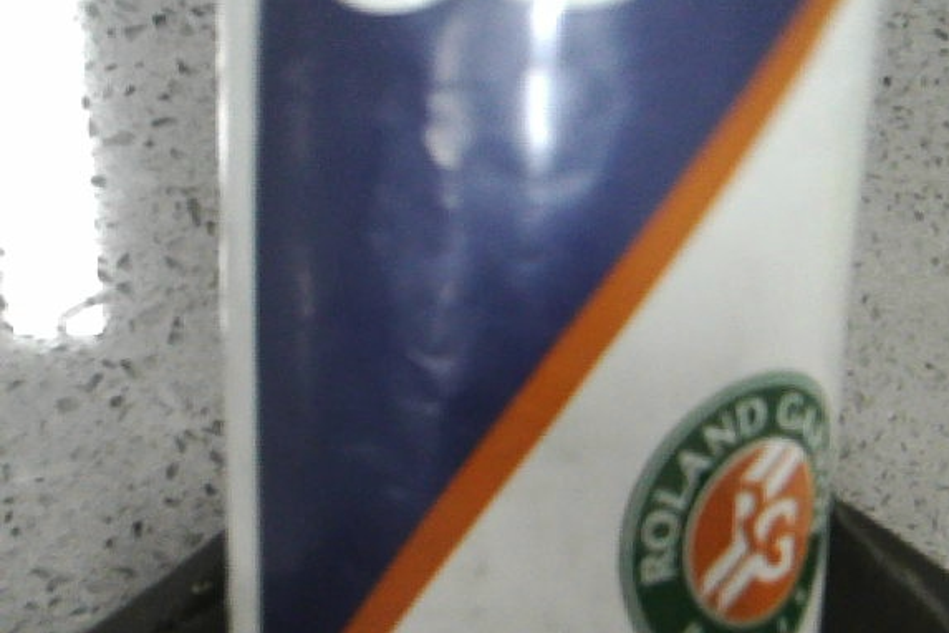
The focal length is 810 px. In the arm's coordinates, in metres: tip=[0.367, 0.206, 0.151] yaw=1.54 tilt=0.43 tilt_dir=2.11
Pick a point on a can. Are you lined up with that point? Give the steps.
Can: at (539, 211)
Spot straight below the gripper: (545, 574)
Offset right in the image: about -0.018 m
Offset up in the image: about 0.049 m
Image right, in the arm's axes = (cos(yaw), sin(yaw)) = (cos(1.54), sin(1.54)) = (0.031, 1.000)
Image up, in the arm's axes = (-sin(yaw), cos(yaw)) = (-1.000, 0.031)
Move = offset right * image right + offset up * image up = -0.018 * (0.031, 1.000) + 0.049 * (-1.000, 0.031) = (-0.050, -0.016) m
Target = tip + move = (0.367, 0.206) + (-0.050, -0.016) = (0.317, 0.190) m
Distance to move = sqrt((-0.050)^2 + (-0.016)^2) = 0.052 m
Lined up (within 0.02 m)? 0.052 >= 0.02, so no
